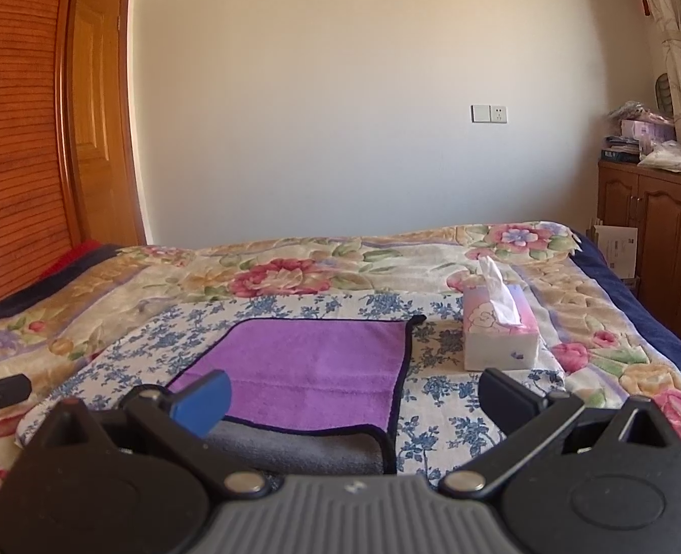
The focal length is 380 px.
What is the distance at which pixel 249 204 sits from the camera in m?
1.845

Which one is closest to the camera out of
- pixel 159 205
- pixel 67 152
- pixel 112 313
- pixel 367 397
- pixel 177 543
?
pixel 177 543

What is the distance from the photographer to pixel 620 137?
4.091 feet

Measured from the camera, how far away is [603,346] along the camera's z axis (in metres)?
0.440

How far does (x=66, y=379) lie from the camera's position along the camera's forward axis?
1.550ft

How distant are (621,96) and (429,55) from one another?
3.235 ft

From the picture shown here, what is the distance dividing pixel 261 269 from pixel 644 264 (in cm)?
139.2

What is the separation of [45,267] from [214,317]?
0.674m

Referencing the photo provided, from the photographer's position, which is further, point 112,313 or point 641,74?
point 641,74

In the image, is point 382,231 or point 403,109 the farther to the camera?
point 382,231

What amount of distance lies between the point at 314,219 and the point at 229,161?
1.752 feet

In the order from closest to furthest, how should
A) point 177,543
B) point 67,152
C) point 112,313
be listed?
point 177,543
point 112,313
point 67,152

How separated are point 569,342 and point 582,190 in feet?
4.677

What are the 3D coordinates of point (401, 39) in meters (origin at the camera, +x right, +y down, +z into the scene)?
(0.267, -1.084, 1.448)

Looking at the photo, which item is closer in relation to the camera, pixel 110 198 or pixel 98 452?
pixel 98 452

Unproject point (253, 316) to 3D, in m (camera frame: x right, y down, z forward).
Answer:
(-0.149, 0.066, 0.629)

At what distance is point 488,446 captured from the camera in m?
0.288

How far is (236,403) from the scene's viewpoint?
382 mm

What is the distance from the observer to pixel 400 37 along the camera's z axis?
1.444 m

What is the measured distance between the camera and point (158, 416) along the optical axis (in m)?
0.076

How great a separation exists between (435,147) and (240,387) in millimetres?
1484

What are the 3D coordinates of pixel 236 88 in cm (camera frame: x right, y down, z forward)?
(-52.3, -93.4, 164.4)

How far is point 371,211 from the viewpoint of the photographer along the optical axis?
5.741ft
